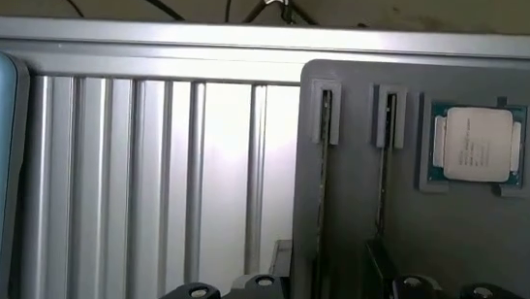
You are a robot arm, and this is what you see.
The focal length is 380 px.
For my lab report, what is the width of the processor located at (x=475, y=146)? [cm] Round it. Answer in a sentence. A gripper closing on the processor located at (x=475, y=146) needs an opening of about 5 cm.
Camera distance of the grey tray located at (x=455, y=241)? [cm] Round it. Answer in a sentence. The z-distance from the camera to the grey tray located at (x=455, y=241) is 23 cm.
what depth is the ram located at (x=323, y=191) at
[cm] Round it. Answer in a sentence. From the viewpoint of this photo, the ram located at (x=323, y=191) is 23 cm away.
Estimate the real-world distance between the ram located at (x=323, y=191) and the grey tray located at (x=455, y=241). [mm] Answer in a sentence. Measured point to point, the ram located at (x=323, y=191) and the grey tray located at (x=455, y=241) are 88 mm apart.
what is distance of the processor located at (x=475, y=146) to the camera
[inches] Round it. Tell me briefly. The depth of the processor located at (x=475, y=146) is 9 in.
